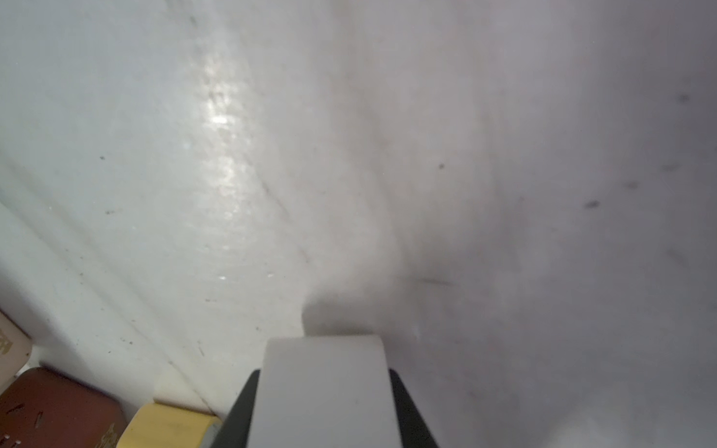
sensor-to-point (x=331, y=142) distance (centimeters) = 6.6
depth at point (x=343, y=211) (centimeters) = 7.5
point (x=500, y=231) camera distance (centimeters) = 7.0
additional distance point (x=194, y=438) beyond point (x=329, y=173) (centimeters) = 7.8
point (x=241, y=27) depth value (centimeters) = 5.6
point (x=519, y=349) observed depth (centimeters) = 8.9
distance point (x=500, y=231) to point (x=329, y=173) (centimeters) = 3.7
